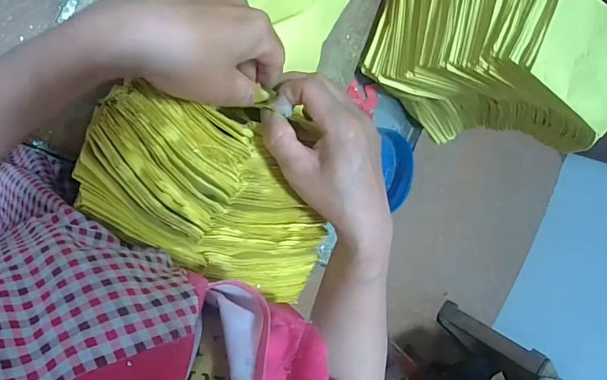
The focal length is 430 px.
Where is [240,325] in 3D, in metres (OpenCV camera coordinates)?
(-0.040, 0.088, 0.269)

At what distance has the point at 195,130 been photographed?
0.302 metres

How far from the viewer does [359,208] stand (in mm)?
315

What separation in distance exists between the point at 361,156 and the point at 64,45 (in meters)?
0.205

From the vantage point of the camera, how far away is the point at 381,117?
1.891 ft

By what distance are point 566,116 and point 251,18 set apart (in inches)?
12.75

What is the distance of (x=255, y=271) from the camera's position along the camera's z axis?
35.4 centimetres

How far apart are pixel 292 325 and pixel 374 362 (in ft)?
0.427

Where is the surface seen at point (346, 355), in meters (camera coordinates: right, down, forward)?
(0.043, 0.145, 0.366)

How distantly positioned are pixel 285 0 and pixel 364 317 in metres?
0.281

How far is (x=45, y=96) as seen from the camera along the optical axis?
0.635ft

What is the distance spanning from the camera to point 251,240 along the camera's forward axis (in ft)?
1.063

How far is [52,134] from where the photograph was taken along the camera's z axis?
0.353 m

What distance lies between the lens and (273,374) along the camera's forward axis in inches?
10.39

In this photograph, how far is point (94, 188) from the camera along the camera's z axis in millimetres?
272

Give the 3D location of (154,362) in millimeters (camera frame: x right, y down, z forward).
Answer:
(-70, 83, 188)

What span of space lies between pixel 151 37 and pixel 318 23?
0.237 m
